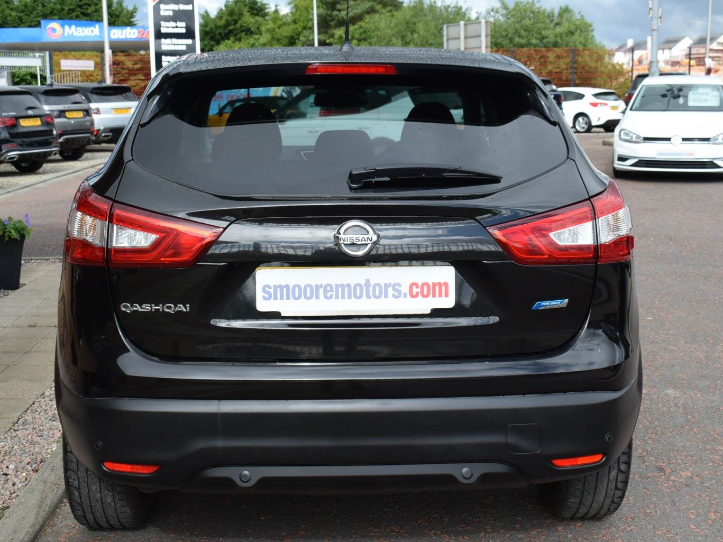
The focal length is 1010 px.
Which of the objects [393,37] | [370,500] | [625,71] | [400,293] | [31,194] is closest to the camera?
[400,293]

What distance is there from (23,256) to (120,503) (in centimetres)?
695

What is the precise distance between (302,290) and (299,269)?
0.19ft

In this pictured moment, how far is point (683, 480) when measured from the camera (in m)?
3.98

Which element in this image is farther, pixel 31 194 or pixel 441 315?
pixel 31 194

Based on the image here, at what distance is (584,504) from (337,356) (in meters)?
1.20

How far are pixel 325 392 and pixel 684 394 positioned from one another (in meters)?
2.92

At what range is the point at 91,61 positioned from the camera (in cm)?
5112

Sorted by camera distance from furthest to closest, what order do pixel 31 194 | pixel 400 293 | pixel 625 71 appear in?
pixel 625 71
pixel 31 194
pixel 400 293

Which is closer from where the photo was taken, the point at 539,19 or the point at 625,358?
the point at 625,358

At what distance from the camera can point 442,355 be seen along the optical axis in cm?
286

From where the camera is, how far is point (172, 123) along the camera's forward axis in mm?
3092

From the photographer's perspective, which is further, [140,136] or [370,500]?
[370,500]

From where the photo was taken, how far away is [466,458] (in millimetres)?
2875

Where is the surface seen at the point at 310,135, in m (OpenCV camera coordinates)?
(-0.15, -0.41, 3.07)

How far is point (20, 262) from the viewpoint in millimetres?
8081

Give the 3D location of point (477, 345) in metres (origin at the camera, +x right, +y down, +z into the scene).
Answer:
(0.33, 0.21, 2.87)

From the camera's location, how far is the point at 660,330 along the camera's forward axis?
6.56 meters

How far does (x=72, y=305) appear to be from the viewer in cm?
298

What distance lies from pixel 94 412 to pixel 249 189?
0.78m

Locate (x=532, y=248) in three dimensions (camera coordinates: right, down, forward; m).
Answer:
(0.49, -0.06, 2.88)

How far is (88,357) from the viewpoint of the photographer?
2932mm

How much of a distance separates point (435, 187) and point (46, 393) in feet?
9.69
